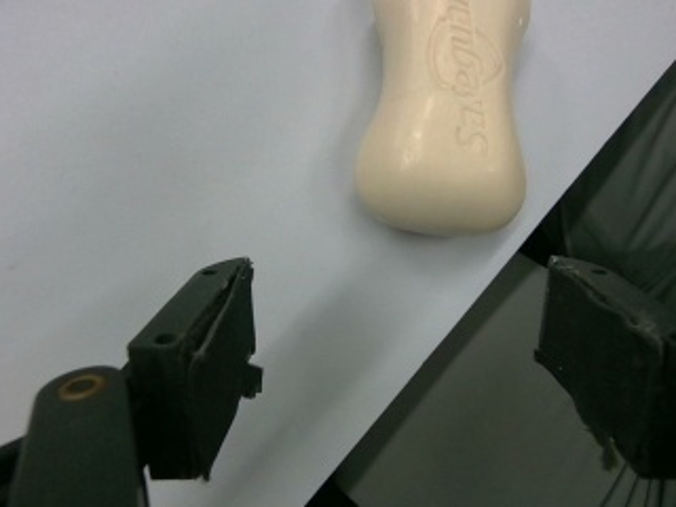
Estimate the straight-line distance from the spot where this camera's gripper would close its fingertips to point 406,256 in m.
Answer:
0.04

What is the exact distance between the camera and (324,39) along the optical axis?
159 millimetres

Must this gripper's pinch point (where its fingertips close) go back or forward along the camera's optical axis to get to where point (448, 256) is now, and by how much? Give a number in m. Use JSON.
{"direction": "forward", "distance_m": 0.034}

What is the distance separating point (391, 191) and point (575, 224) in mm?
211

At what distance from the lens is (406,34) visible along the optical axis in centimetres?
13.0

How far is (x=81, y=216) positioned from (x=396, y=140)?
0.10 m

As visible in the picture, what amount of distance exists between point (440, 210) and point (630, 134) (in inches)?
7.95

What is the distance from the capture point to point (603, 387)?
0.08 metres

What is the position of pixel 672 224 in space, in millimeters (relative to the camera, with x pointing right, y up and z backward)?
(189, 16, -248)

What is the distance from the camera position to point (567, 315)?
0.09m

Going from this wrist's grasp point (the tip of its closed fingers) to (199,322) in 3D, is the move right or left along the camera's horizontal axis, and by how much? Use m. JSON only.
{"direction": "left", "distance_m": 0.038}

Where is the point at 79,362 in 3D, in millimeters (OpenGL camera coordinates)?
(-74, -31, -134)

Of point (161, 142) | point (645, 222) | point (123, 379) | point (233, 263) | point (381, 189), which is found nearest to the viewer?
point (123, 379)

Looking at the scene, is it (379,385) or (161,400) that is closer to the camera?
(161,400)

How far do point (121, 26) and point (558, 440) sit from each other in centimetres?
23.2

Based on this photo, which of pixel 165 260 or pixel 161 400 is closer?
pixel 161 400

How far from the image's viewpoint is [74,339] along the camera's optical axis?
0.445ft

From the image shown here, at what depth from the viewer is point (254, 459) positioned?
13.2 centimetres

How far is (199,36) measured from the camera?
15.6 cm

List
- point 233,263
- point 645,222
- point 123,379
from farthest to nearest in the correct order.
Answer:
1. point 645,222
2. point 233,263
3. point 123,379

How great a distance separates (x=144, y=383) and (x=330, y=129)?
0.11 meters

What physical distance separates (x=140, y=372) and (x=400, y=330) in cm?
8.8

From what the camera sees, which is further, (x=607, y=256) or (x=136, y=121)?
(x=607, y=256)

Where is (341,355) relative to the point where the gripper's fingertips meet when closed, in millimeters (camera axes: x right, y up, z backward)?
(-15, -25, -27)

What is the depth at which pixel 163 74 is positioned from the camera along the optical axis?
153 millimetres

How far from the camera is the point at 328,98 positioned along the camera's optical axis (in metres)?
0.15

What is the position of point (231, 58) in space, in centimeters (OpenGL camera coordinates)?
(-3.6, 6.6, -15.5)
